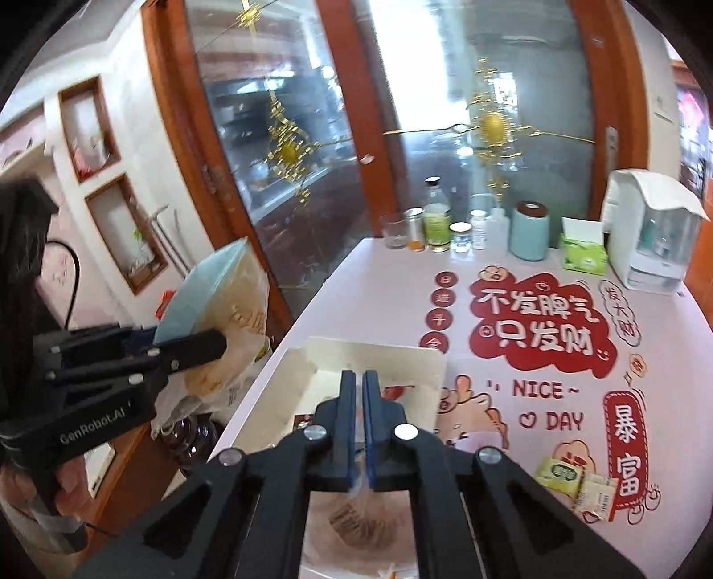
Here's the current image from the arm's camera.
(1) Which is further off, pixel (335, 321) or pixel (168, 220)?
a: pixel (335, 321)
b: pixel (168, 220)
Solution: b
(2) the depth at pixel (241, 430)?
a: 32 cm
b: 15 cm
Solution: a
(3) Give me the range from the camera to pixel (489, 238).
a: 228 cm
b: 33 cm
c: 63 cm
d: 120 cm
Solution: c
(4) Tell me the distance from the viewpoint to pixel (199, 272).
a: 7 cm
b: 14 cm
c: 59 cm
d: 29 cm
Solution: b
